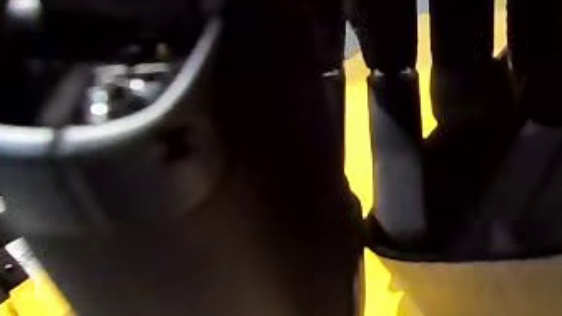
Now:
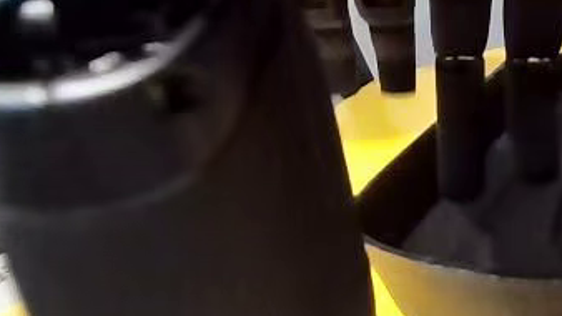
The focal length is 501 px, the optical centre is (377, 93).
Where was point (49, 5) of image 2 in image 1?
on the gripper
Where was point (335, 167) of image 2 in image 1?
on the gripper
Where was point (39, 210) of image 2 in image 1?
on the gripper
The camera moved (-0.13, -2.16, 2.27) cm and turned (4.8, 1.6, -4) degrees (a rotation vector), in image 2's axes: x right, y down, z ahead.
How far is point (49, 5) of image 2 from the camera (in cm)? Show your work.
In image 1: it moves with the camera, so can't triangulate
Depth by eye ≈ 5.0 cm
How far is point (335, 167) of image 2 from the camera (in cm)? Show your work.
In image 1: it moves with the camera, so can't triangulate
Depth by eye ≈ 6.7 cm
